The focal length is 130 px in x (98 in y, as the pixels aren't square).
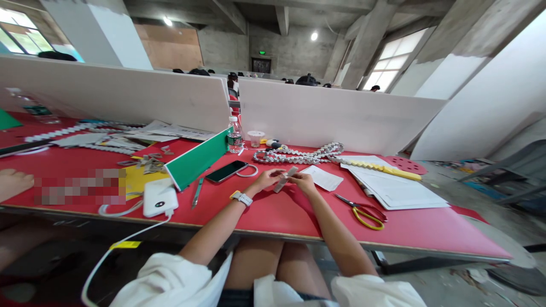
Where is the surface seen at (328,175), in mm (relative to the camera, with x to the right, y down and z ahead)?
(214, 115, 547)

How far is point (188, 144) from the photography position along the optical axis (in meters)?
0.658

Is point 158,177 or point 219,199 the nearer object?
point 219,199

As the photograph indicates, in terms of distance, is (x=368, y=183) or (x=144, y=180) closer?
(x=144, y=180)

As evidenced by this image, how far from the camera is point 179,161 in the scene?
0.376m

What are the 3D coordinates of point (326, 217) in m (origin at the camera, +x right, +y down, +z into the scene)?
(0.126, 0.208, 0.336)

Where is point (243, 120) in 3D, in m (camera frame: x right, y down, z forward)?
(-0.174, -0.243, 0.719)

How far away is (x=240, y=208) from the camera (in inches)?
13.74

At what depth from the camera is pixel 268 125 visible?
0.727 metres

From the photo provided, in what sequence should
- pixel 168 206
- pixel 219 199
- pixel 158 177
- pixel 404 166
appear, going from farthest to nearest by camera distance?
pixel 404 166, pixel 158 177, pixel 219 199, pixel 168 206

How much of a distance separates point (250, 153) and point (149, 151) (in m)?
0.430

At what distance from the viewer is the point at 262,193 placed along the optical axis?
447 mm

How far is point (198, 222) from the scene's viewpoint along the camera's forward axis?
35.1cm

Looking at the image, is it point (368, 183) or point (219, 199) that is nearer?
point (219, 199)

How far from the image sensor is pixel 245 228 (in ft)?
1.116

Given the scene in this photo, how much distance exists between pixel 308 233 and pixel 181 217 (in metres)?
0.341

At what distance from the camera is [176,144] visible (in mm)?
643

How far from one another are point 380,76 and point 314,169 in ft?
19.778

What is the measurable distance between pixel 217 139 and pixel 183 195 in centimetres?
28.5

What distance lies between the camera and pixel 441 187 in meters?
1.741

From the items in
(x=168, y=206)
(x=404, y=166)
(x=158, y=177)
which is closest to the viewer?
(x=168, y=206)

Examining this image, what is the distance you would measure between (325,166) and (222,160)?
468 mm

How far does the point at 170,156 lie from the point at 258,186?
450mm
